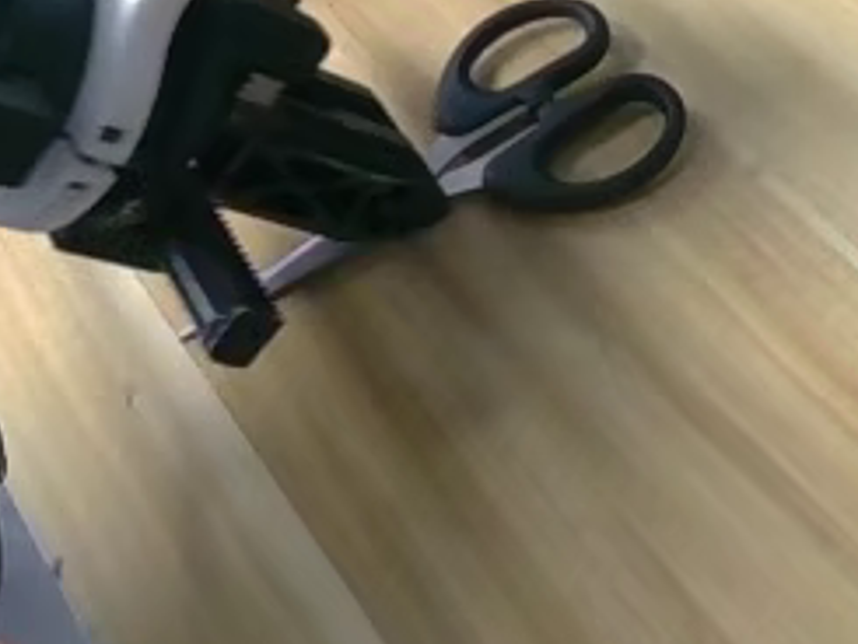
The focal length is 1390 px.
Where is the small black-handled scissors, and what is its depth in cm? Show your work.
Position in the image: (499, 148)
Opposite edges: (437, 85), (686, 129)
Apparent size = sqrt((686 - 437)^2 + (129 - 85)^2) = 253 px
Actual size ≈ 6.5 cm
Depth = focal length * actual size / apparent size = 1390 * 6.5 / 253 = 35.7 cm
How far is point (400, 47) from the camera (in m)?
0.379
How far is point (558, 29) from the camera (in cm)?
37.0
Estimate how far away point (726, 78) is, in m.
0.350
